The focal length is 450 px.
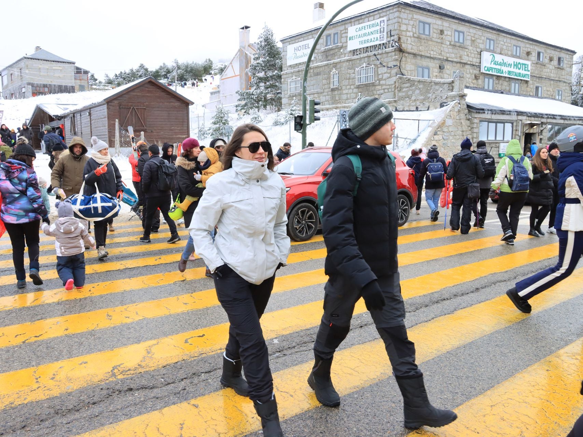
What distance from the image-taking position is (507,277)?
21.9 feet

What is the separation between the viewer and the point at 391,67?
107 ft

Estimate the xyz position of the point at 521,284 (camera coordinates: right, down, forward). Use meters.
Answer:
(2.56, 0.74, 5.11)

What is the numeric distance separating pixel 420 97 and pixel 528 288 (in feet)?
83.4

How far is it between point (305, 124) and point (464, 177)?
8240mm

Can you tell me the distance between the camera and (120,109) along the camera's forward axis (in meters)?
29.4

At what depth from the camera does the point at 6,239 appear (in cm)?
962

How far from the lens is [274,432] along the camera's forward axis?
2.64 meters

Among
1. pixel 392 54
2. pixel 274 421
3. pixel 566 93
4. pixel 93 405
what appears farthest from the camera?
pixel 566 93

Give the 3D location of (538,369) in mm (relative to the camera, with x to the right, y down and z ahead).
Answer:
(2062, 1261, 3830)

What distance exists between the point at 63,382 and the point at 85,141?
107ft

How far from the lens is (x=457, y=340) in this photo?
442 cm

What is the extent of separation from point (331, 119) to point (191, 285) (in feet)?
82.7

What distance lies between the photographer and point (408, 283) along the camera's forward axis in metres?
6.33

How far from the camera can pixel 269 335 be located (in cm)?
451

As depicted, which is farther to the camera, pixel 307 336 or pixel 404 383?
pixel 307 336

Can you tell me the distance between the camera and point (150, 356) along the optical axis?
4009 mm

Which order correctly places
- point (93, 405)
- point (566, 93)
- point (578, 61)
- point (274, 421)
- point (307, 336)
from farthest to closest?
1. point (578, 61)
2. point (566, 93)
3. point (307, 336)
4. point (93, 405)
5. point (274, 421)

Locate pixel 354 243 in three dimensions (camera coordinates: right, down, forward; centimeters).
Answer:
(38, 15, 271)

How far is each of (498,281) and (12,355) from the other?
599 centimetres

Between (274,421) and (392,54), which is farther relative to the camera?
(392,54)

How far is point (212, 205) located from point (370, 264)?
42.0 inches

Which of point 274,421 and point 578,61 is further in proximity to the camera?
point 578,61
